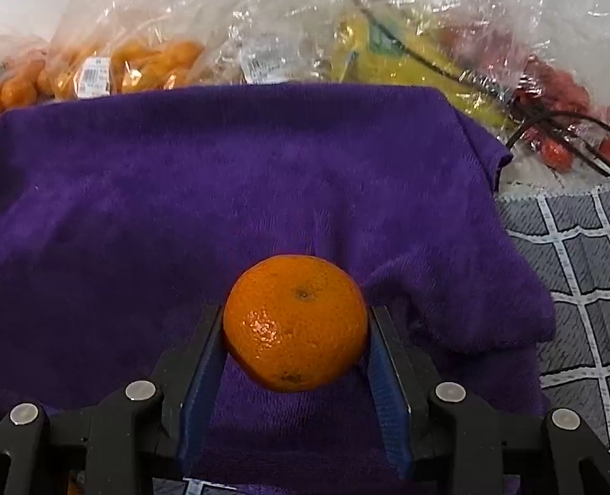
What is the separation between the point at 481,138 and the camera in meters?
0.200

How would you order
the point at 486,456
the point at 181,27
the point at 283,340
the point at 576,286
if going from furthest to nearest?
the point at 181,27
the point at 576,286
the point at 283,340
the point at 486,456

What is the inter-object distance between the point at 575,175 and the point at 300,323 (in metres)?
0.217

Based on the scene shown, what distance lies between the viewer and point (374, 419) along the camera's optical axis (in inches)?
5.23

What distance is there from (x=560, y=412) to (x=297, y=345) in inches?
2.60

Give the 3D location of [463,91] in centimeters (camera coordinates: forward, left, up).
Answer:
(23.5, -10.6, 10.1)

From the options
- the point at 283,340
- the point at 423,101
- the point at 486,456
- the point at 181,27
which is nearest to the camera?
the point at 486,456

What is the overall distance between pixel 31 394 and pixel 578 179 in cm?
32.2

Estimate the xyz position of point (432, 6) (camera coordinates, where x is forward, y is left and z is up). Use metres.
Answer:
(0.216, -0.085, 0.155)

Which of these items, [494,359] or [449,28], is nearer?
[494,359]

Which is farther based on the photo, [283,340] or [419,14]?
[419,14]

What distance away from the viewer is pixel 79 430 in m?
0.067

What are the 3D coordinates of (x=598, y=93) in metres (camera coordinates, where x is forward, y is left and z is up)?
(0.229, -0.229, 0.113)

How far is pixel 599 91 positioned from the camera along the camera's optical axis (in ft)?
0.756

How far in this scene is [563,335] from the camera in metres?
0.149

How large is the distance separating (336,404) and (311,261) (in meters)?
0.057

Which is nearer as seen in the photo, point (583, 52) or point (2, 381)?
point (2, 381)

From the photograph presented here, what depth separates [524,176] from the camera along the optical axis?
21.8 cm

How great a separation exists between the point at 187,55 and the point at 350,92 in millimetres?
152

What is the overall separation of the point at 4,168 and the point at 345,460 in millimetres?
292

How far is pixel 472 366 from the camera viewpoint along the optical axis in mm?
132

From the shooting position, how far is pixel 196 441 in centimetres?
7.5

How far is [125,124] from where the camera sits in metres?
0.241
